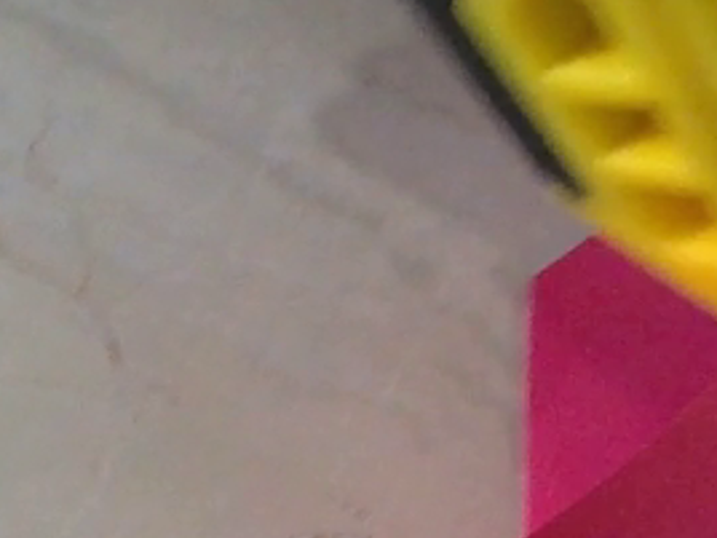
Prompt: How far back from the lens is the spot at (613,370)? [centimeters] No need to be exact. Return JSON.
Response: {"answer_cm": 17}

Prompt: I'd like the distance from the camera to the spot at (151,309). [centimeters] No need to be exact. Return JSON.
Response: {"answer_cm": 15}

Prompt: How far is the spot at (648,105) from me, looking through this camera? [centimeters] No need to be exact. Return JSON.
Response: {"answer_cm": 9}

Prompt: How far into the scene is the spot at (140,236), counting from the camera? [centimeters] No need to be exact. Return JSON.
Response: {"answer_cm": 15}

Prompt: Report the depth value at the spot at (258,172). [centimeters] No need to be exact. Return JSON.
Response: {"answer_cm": 17}

